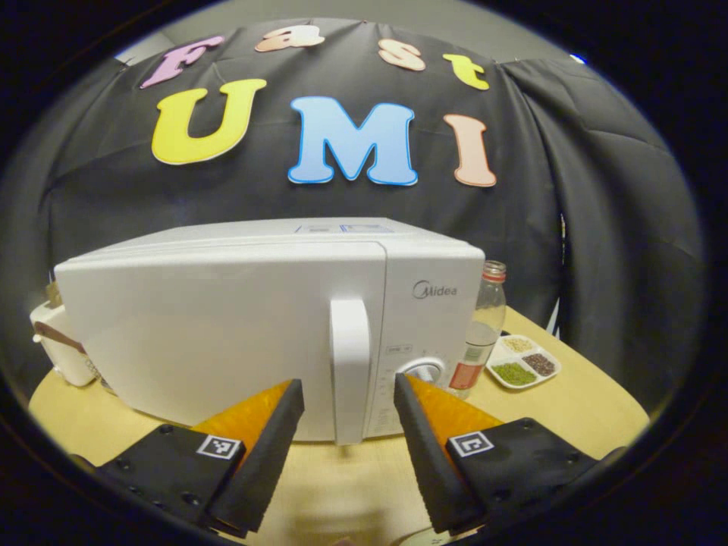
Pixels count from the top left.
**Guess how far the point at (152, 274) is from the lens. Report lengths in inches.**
4.9

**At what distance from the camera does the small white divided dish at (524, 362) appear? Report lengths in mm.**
370

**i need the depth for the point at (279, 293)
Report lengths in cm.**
14.9

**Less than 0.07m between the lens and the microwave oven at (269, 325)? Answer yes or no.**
No.

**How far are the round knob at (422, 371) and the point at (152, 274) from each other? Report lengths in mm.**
225

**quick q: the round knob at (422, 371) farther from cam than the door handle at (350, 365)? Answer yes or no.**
Yes.

